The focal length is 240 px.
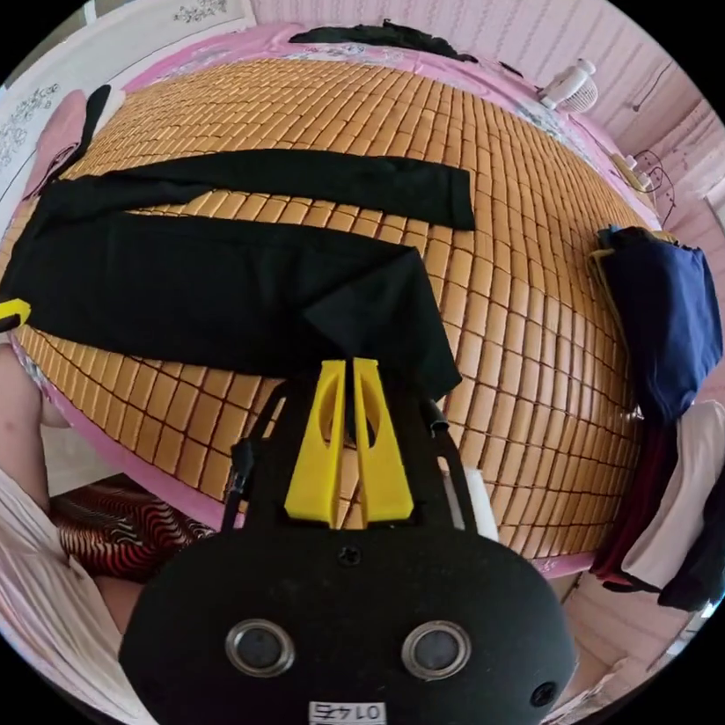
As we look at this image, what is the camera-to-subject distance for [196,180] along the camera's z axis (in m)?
0.230

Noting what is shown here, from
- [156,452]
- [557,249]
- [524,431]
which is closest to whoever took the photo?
[156,452]

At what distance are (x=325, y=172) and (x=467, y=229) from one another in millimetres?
190

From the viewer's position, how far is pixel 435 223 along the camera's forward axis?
0.256 metres

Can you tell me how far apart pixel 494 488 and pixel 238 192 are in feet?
1.492

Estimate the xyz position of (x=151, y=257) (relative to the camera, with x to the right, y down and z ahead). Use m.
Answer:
(-0.245, -0.123, 0.206)

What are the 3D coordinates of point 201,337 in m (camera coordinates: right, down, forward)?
(-0.155, -0.024, 0.204)

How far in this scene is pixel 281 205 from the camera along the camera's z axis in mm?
245

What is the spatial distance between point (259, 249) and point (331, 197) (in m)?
0.106

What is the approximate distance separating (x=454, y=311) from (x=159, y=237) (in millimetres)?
355

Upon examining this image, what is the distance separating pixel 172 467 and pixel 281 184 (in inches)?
13.36

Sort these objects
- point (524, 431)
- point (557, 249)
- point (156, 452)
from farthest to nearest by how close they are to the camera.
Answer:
1. point (557, 249)
2. point (524, 431)
3. point (156, 452)

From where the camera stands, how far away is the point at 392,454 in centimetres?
7.3

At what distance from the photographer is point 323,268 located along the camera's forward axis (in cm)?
22.5

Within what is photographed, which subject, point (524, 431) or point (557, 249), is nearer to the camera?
point (524, 431)

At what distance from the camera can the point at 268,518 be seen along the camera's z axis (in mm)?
53

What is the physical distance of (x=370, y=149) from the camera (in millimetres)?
280

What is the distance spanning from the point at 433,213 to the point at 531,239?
16.1 cm

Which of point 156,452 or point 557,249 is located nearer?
point 156,452

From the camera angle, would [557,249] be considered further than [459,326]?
Yes

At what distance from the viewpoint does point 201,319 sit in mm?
205

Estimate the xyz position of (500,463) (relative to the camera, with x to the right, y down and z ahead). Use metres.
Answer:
(0.142, 0.103, 0.219)

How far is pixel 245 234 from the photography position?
22.8 centimetres
